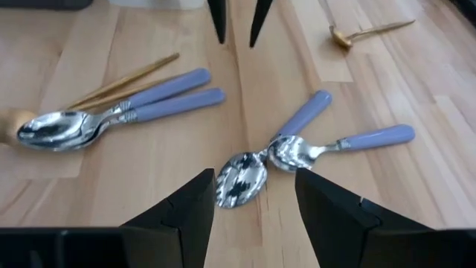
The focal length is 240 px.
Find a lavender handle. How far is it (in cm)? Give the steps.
Pixel: (195, 78)
Edges: (130, 102), (209, 73)
Apparent size = √((209 - 130)² + (102 - 73)²) = 84 px
Actual size ≈ 8.2 cm
Depth = focal length · actual size / apparent size = 240 · 8.2 / 84 = 23.4 cm
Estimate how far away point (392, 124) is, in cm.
25.2
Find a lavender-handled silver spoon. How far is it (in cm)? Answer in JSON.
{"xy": [293, 155], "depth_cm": 20.5}
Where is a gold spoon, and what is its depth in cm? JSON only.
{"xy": [343, 40], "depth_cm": 29.8}
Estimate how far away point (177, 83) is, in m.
0.24
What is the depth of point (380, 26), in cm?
34.0
